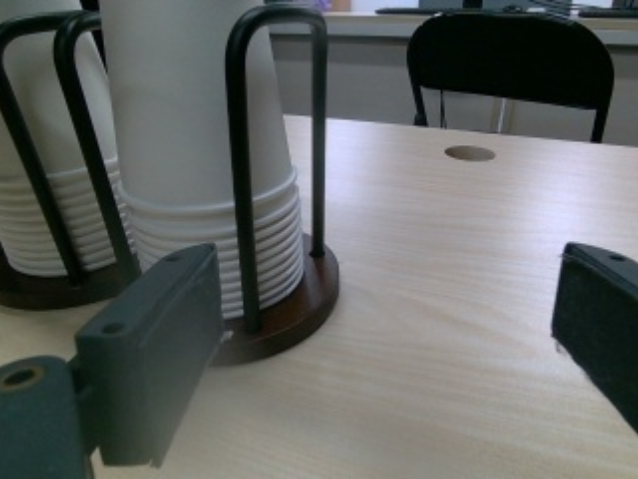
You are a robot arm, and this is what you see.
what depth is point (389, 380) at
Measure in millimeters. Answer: 173mm
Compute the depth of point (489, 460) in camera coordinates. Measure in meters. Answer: 0.141m
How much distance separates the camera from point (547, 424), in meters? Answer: 0.151m
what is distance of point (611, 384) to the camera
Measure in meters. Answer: 0.073m
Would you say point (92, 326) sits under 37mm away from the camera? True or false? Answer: false
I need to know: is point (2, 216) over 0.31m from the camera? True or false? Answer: false
